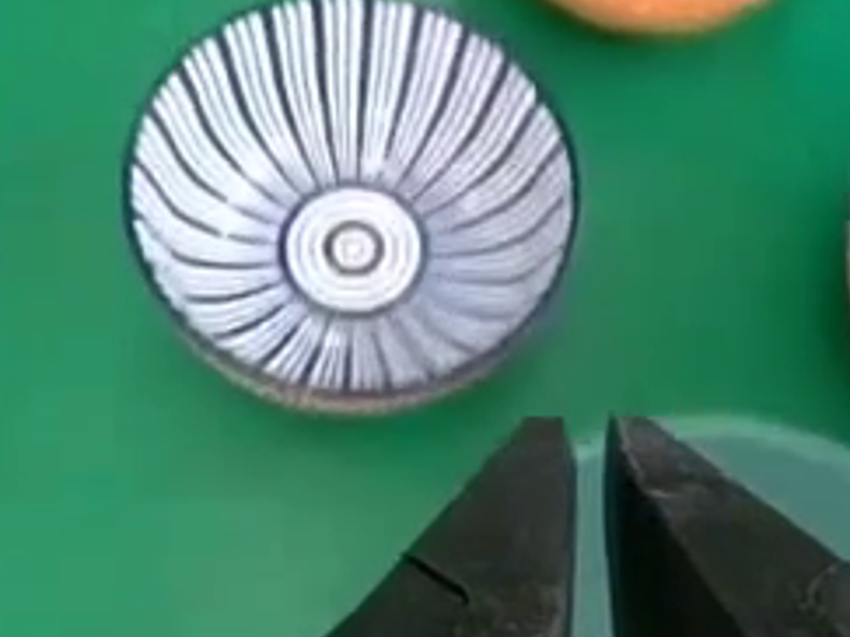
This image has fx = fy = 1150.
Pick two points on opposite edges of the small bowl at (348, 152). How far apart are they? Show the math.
Real span ≈ 11.4 cm
Edge pixels: (127, 203), (575, 203)
Apparent span = 575 - 127 = 448 px
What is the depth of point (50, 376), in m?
0.320
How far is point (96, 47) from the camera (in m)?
0.361
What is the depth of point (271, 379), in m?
0.278
